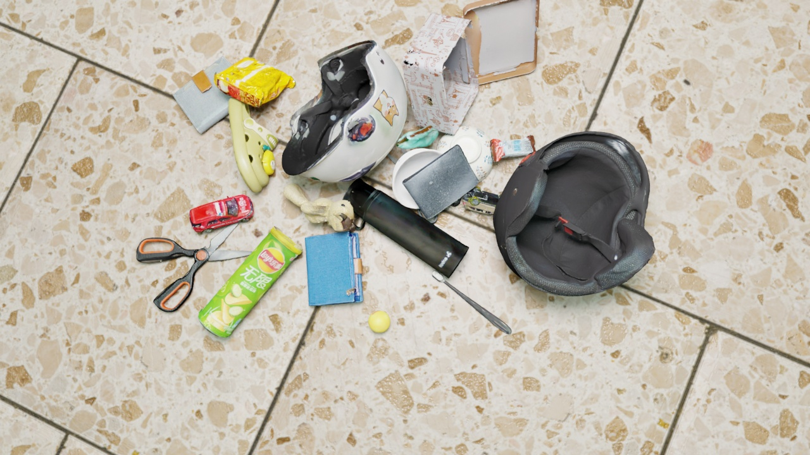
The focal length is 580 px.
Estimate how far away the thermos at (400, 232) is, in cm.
107.1
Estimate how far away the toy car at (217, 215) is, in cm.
109.7
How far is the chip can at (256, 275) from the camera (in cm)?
106.8
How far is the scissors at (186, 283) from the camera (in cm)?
110.9
